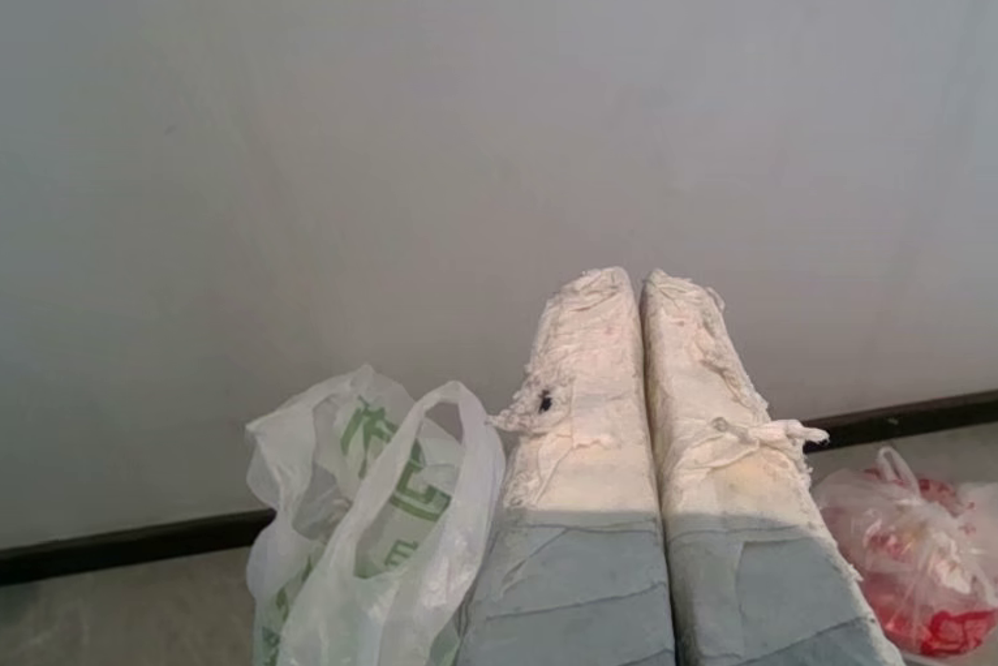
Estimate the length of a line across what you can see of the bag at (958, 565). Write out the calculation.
Physical size ≈ 16.8 cm
Edge pixels: (902, 458), (995, 635)
Apparent size = √((995 - 902)² + (635 - 458)²) = 200 px
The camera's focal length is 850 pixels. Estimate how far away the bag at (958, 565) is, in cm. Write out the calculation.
Depth = focal length · physical size / apparent size = 850 · 16.8 / 200 = 71.4 cm
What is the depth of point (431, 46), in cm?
56.3
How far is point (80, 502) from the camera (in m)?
0.80
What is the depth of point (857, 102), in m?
0.65
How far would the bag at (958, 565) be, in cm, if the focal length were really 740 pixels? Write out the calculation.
Depth = focal length · physical size / apparent size = 740 · 16.8 / 200 = 62.2 cm
